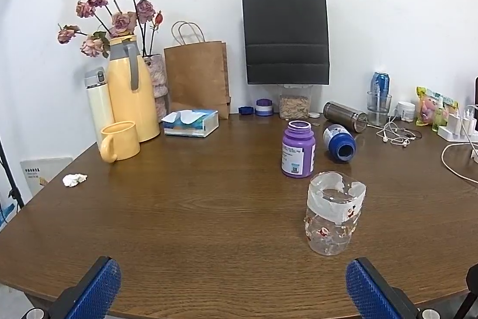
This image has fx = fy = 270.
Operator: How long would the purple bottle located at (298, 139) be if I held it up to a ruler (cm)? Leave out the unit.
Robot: 10.7
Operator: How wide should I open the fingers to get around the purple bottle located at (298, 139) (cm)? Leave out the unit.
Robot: 6.1
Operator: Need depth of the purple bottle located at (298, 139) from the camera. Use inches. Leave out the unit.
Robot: 18.4
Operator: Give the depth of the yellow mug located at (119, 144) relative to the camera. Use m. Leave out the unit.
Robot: 0.613
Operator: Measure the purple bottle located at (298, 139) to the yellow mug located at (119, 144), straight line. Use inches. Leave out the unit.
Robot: 16.6
